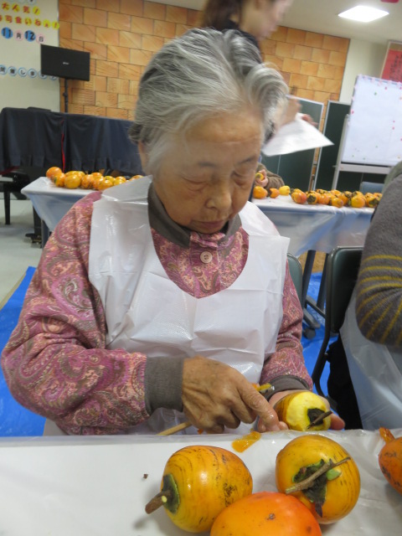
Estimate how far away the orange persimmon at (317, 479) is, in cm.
53.5
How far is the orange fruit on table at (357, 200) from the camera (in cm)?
327.7
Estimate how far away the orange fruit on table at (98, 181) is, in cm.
284.7
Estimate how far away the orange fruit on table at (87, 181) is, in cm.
284.1
